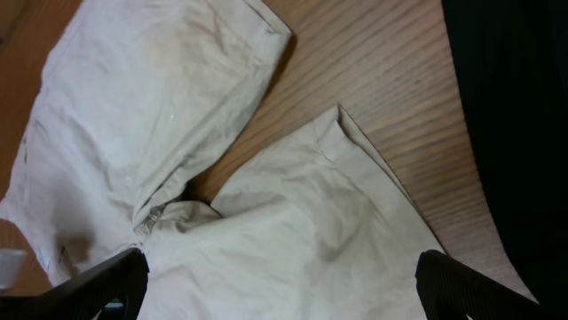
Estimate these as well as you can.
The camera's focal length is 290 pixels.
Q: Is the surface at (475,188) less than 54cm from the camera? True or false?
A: true
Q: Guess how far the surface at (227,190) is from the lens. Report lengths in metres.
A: roughly 0.316m
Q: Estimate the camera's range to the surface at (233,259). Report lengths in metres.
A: roughly 0.326m
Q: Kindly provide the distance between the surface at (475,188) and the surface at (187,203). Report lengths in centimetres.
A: roughly 28.8cm
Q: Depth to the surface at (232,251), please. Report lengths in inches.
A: roughly 12.8in
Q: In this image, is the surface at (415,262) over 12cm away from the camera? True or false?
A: true
